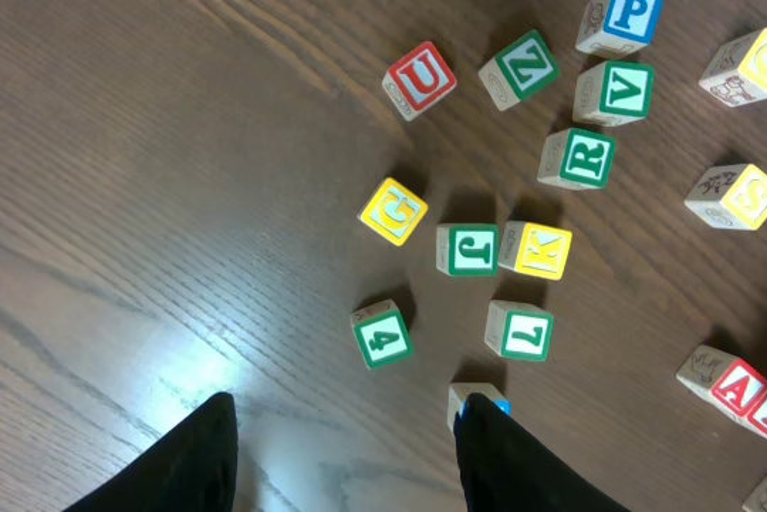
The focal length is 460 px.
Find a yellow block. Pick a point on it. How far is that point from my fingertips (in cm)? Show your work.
Where the fingertips would meet: pixel (339, 420), depth ≈ 9.5 cm
Yellow block: pixel (392, 212), depth ≈ 26.8 cm
Forward = object depth - fingertip depth = 26.8 - 9.5 = 17.3 cm
Right of the fingertips ≈ 2.9 cm
Down from the fingertips ≈ -5.9 cm
Distance = √(forward² + right² + down²) = √(17.3² + 2.9² + (-5.9)²) = 18.5 cm
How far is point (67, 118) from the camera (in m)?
0.285
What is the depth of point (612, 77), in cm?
26.3
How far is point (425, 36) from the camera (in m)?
0.287
